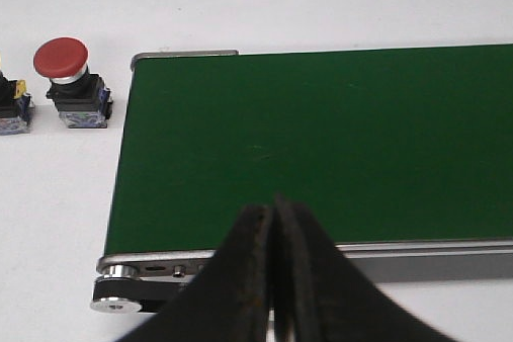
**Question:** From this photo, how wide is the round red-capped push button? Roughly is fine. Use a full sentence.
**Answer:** The width across the round red-capped push button works out to 37 mm.

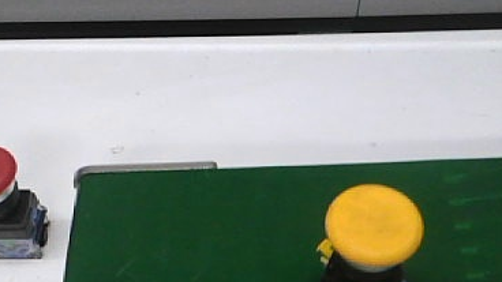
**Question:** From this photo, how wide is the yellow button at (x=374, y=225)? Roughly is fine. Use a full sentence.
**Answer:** The width across the yellow button at (x=374, y=225) works out to 39 mm.

